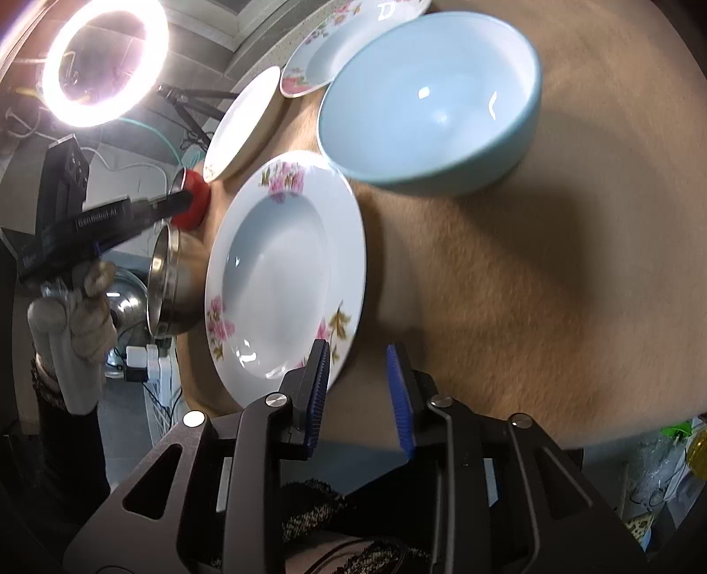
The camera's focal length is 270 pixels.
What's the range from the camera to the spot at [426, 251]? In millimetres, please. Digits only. 142
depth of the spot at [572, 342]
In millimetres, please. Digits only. 91
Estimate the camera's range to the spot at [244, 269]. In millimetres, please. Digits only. 240
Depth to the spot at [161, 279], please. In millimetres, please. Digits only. 316
